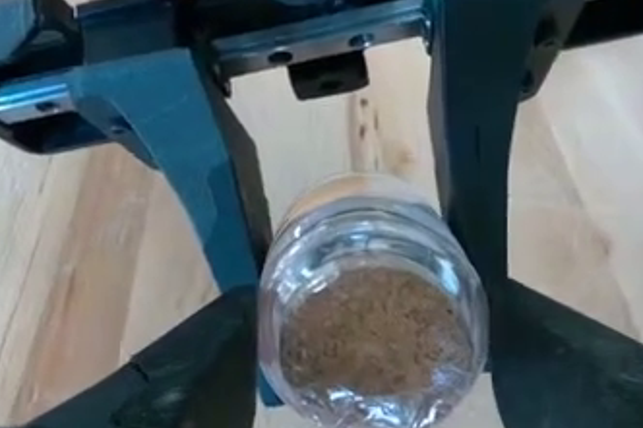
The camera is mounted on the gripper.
The distance from the camera to the jar at (372, 301) is 10 centimetres.
